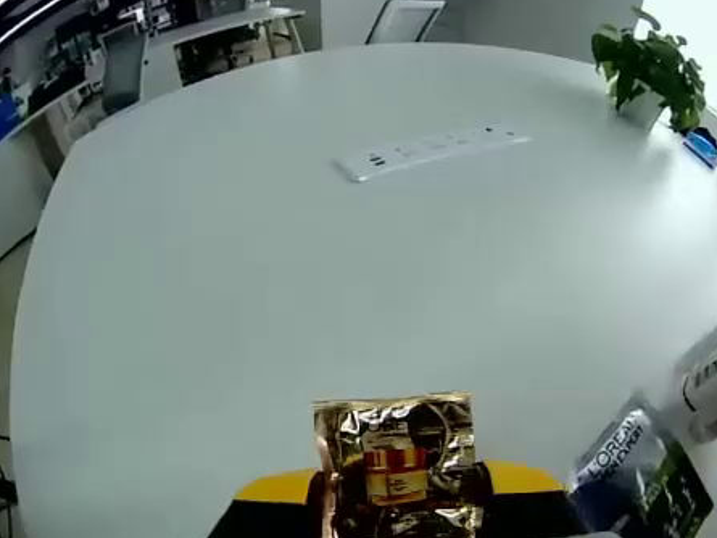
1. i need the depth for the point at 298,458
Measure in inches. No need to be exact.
7 in
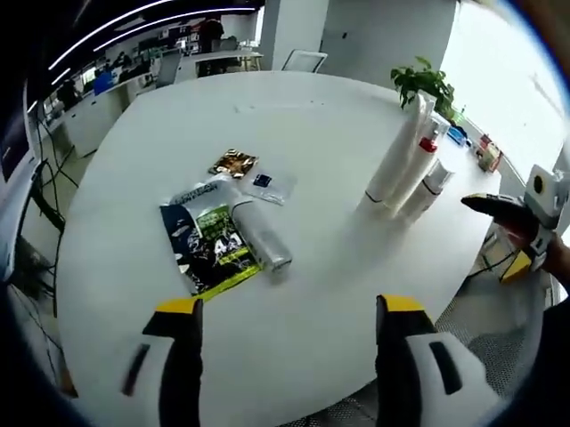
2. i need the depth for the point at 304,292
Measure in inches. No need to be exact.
7 in
